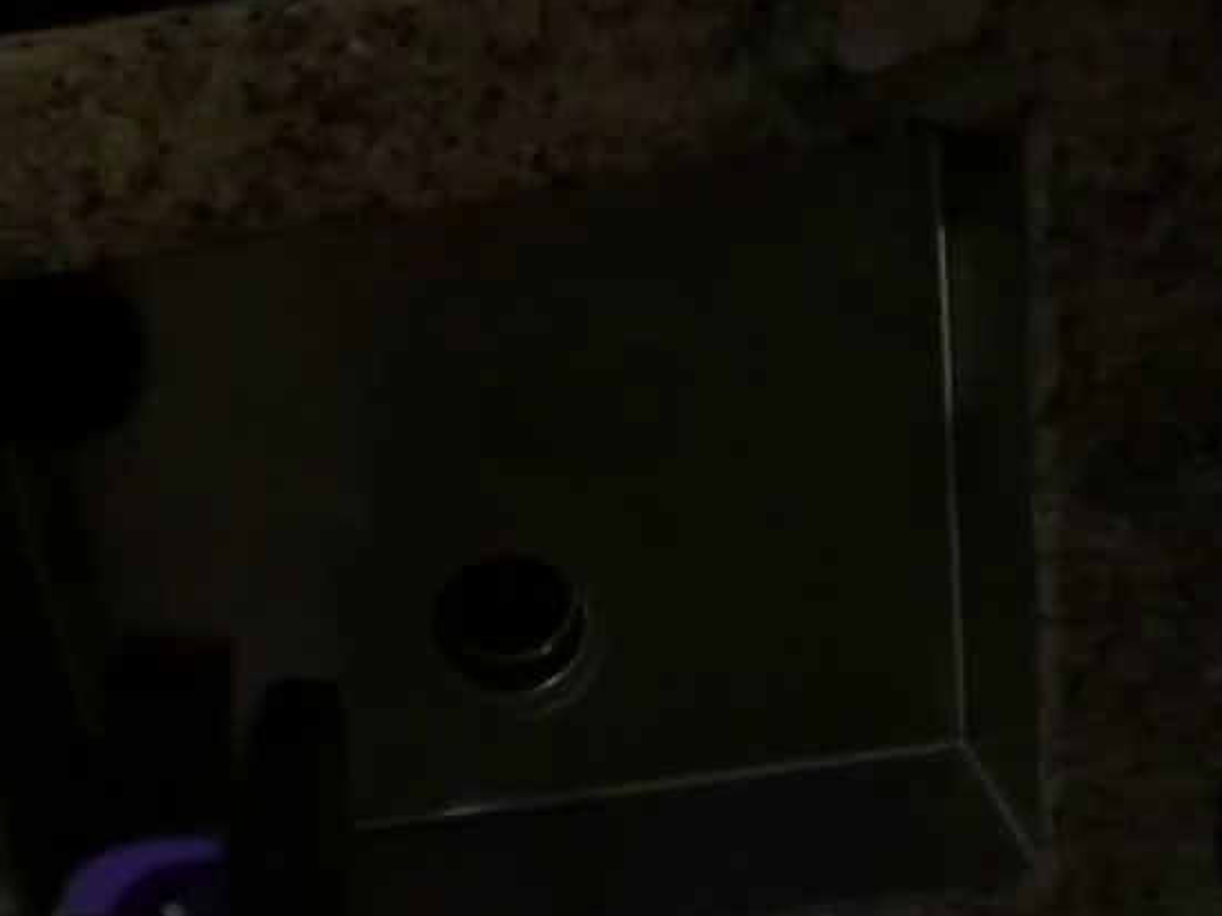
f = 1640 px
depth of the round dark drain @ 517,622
around 95.4 cm
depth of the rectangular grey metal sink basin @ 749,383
around 87.3 cm
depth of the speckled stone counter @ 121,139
around 67.9 cm
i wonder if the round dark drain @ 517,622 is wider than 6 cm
yes
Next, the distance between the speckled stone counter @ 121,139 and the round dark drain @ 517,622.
around 38.2 cm
